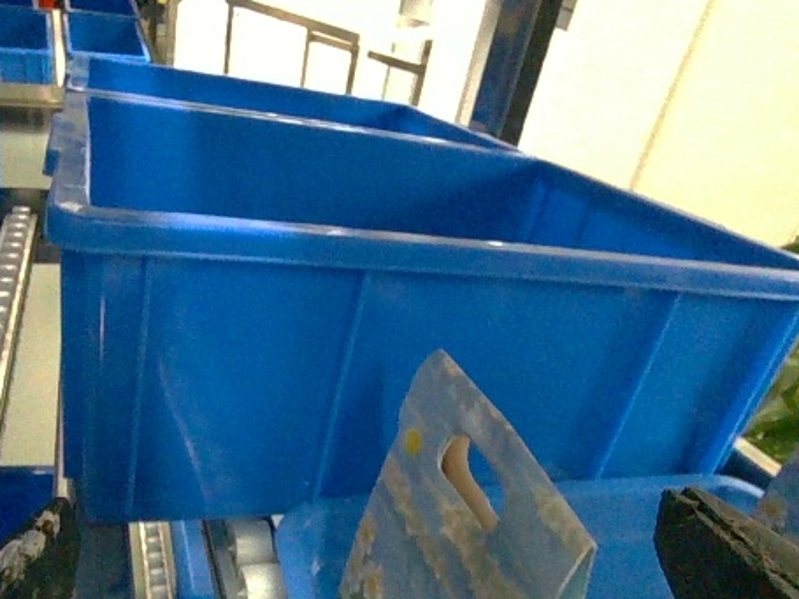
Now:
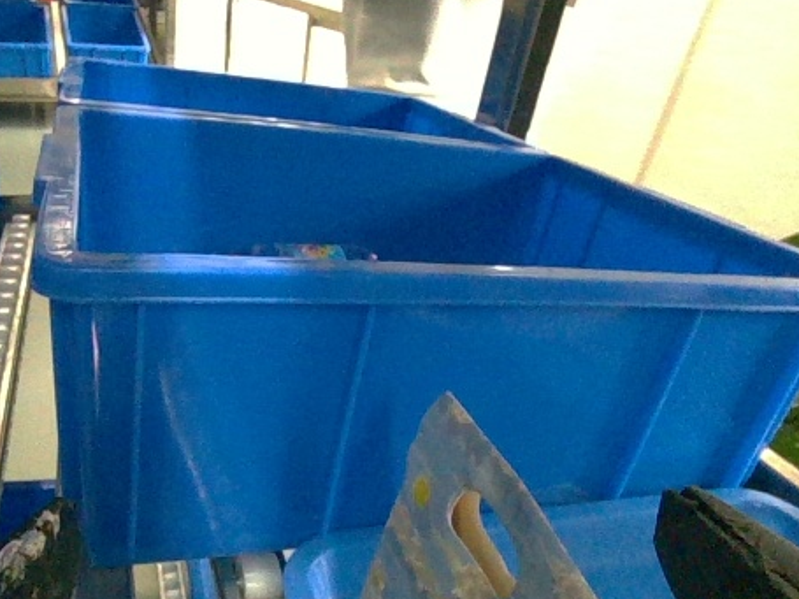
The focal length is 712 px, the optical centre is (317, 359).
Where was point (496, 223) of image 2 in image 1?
[486, 225]
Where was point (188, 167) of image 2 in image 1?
[190, 157]
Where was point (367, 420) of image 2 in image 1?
[360, 386]
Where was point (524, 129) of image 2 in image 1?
[515, 137]
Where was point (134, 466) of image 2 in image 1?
[136, 420]
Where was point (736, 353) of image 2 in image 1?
[713, 339]
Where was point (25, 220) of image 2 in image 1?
[25, 212]
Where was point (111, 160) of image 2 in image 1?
[115, 147]
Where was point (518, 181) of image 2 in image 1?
[509, 185]
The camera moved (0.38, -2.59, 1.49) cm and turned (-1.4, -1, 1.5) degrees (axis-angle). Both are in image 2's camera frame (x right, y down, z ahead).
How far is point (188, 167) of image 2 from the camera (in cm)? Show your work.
In image 1: (190, 157)
Lens distortion: small
Corrected for the turn = (190, 157) rotated by (1.4, 1, -1.5) degrees = (196, 142)
Parallax in y = 142 - 167 = -25 px
Pixels from centre = 142 - 359 = -217 px
Depth = (focal length · move down - pixels from centre · move ahead) / parallax = (712 · (-2.59) - (-217) · 1.49) / (-25) = (-1844.08 - (-323.33)) / (-25) = -1520.75 / (-25) = 60.8 cm
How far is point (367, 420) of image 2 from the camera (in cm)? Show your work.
In image 1: (360, 386)
Lens distortion: small
Corrected for the turn = (360, 386) rotated by (1.4, 1, -1.5) degrees = (373, 367)
Parallax in y = 367 - 420 = -53 px
Pixels from centre = 367 - 359 = 8 px
Depth = (focal length · move down - pixels from centre · move ahead) / parallax = (712 · (-2.59) - 8 · 1.49) / (-53) = (-1844.08 - 11.92) / (-53) = -1856 / (-53) = 35.0 cm
